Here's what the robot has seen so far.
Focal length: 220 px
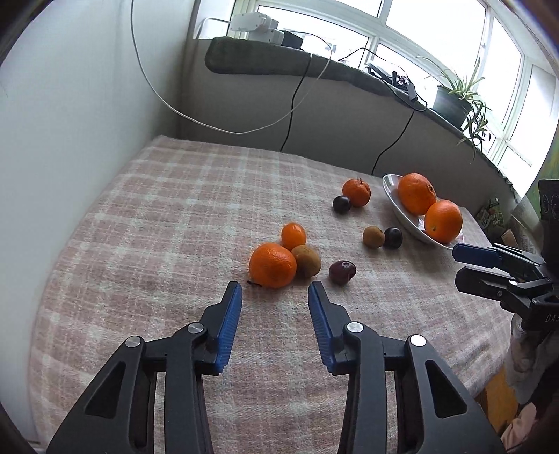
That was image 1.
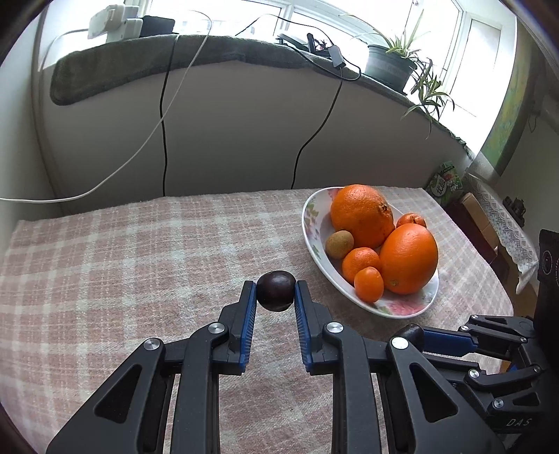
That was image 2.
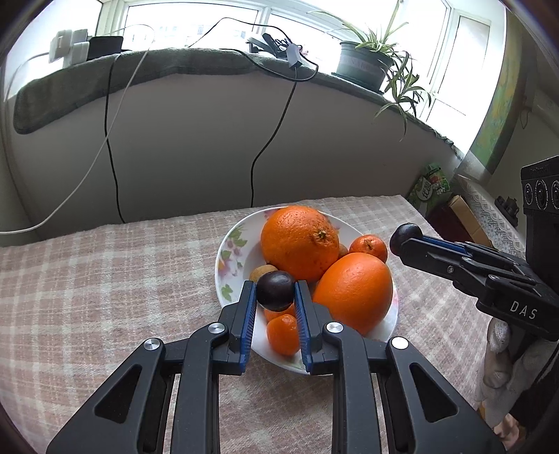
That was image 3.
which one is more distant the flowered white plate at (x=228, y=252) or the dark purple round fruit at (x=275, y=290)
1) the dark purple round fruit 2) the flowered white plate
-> 2
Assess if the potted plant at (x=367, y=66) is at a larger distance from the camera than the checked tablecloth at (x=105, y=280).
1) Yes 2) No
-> 1
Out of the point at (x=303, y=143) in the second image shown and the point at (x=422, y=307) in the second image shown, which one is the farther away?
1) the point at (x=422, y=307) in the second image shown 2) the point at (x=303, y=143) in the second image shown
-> 2
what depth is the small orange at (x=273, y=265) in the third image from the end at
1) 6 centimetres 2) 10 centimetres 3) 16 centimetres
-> 3
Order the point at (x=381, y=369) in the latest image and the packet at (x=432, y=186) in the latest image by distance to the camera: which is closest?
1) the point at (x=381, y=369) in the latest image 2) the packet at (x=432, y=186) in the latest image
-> 1
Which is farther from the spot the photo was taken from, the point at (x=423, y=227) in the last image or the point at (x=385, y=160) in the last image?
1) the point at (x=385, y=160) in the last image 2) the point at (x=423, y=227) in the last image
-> 1
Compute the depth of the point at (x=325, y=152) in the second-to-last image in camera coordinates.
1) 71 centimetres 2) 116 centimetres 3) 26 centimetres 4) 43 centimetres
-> 4
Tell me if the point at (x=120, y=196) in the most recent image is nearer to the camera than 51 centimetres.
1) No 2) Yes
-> 2
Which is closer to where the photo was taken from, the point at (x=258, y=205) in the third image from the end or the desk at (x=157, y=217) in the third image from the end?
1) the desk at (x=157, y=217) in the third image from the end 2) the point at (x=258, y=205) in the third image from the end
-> 1
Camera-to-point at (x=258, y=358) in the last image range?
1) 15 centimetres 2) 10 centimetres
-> 1
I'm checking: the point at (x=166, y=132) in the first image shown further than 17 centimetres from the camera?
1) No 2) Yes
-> 2
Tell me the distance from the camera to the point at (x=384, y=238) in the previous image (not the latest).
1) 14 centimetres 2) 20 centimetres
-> 2
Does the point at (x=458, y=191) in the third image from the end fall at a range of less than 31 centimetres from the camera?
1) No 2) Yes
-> 1
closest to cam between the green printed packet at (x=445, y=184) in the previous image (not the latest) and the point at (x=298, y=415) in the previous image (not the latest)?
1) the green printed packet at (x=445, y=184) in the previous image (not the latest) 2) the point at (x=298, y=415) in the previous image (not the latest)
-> 2
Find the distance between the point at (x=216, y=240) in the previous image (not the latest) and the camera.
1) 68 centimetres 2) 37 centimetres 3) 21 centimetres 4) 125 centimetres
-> 3
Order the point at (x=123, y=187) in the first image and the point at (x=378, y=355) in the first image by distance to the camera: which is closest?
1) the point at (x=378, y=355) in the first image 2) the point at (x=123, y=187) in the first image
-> 1
